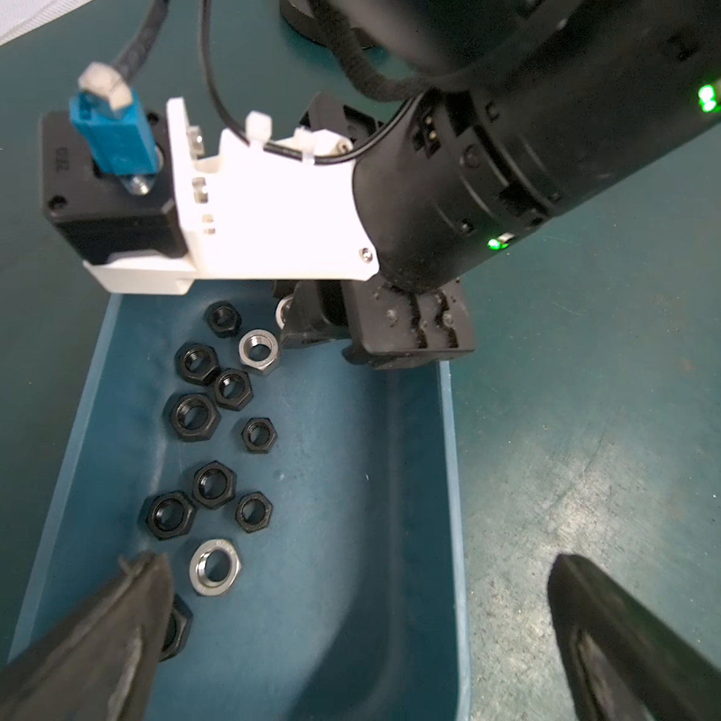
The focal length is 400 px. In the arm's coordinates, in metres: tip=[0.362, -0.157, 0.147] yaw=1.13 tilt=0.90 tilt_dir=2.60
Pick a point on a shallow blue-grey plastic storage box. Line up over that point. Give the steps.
Shallow blue-grey plastic storage box: pixel (332, 634)
Going straight down, the gripper lands at: (327, 559)
Gap right in the picture ≈ 0.004 m
Gap up in the picture ≈ -0.031 m
Picture right, in the arm's axes = (cos(yaw), sin(yaw)) = (cos(1.13), sin(1.13)) = (0.427, 0.904)
Picture up, in the arm's axes = (-sin(yaw), cos(yaw)) = (-0.904, 0.427)
Move = gap right × picture right + gap up × picture up = 0.004 × (0.427, 0.904) + (-0.031) × (-0.904, 0.427) = (0.030, -0.010) m
Target = tip + move = (0.362, -0.157) + (0.030, -0.010) = (0.392, -0.167) m
Length of the move = √(0.030² + (-0.010)²) = 0.032 m
Already lined up (within 0.02 m)? 0.032 ≥ 0.02, so no
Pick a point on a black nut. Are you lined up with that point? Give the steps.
Black nut: pixel (212, 489)
Going straight down, the gripper lands at: (327, 559)
Gap right in the picture ≈ -0.063 m
Gap up in the picture ≈ 0.033 m
Picture right, in the arm's axes = (cos(yaw), sin(yaw)) = (cos(1.13), sin(1.13)) = (0.427, 0.904)
Picture up, in the arm's axes = (-sin(yaw), cos(yaw)) = (-0.904, 0.427)
Move = gap right × picture right + gap up × picture up = -0.063 × (0.427, 0.904) + 0.033 × (-0.904, 0.427) = (-0.057, -0.043) m
Target = tip + move = (0.362, -0.157) + (-0.057, -0.043) = (0.305, -0.200) m
Length of the move = √((-0.057)² + (-0.043)²) = 0.071 m
Lined up (within 0.02 m)? 0.071 ≥ 0.02, so no
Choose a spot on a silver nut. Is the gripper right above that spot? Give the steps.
Silver nut: pixel (260, 339)
Going straight down, the gripper lands at: (327, 559)
Gap right in the picture ≈ -0.046 m
Gap up in the picture ≈ 0.116 m
Picture right, in the arm's axes = (cos(yaw), sin(yaw)) = (cos(1.13), sin(1.13)) = (0.427, 0.904)
Picture up, in the arm's axes = (-sin(yaw), cos(yaw)) = (-0.904, 0.427)
Move = gap right × picture right + gap up × picture up = -0.046 × (0.427, 0.904) + 0.116 × (-0.904, 0.427) = (-0.125, 0.008) m
Target = tip + move = (0.362, -0.157) + (-0.125, 0.008) = (0.237, -0.149) m
Length of the move = √((-0.125)² + 0.008²) = 0.125 m
Lined up (within 0.02 m)? 0.125 ≥ 0.02, so no
